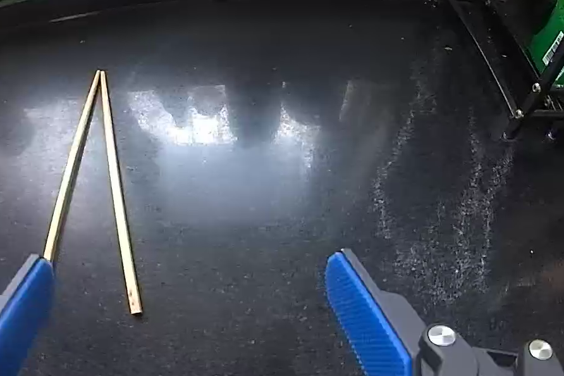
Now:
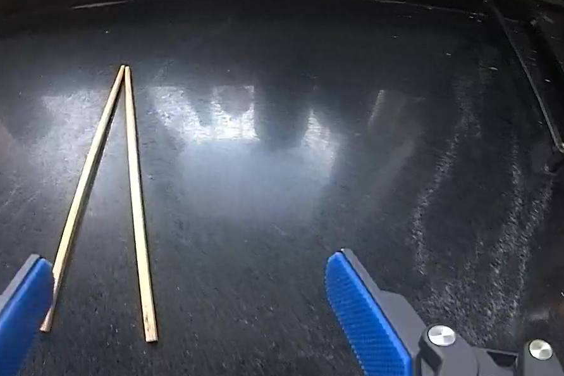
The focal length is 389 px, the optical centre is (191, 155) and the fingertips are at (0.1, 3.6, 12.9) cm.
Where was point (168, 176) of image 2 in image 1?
[145, 167]
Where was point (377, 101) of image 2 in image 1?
[346, 91]
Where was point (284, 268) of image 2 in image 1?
[258, 241]
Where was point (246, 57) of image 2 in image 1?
[213, 56]
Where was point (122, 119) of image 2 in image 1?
[100, 119]
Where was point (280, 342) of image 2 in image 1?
[256, 308]
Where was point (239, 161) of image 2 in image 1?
[212, 150]
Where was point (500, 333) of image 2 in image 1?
[470, 291]
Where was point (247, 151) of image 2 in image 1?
[219, 140]
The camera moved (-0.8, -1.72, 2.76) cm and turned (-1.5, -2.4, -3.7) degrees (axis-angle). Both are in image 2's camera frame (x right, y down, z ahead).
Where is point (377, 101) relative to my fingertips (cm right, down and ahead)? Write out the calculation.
Same point in image 1: (346, 91)
Lens distortion: too large to triangulate
Estimated depth ≈ 30.2 cm
Right of the camera ≈ 15.8 cm
Down from the camera ≈ -4.6 cm
Offset = (right, down, depth) - fingertips = (15.8, -4.6, 30.2) - (0.1, 3.6, 12.9) = (15.7, -8.2, 17.3) cm
Would the fingertips close on that exact spot? no
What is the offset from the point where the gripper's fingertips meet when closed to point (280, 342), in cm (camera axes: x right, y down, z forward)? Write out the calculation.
Same point in image 1: (256, 308)
Lens distortion: too large to triangulate
Estimated depth ≈ 21.7 cm
Right of the camera ≈ 5.5 cm
Down from the camera ≈ 11.6 cm
Offset = (right, down, depth) - fingertips = (5.5, 11.6, 21.7) - (0.1, 3.6, 12.9) = (5.4, 8.0, 8.8) cm
Would the fingertips close on that exact spot? no
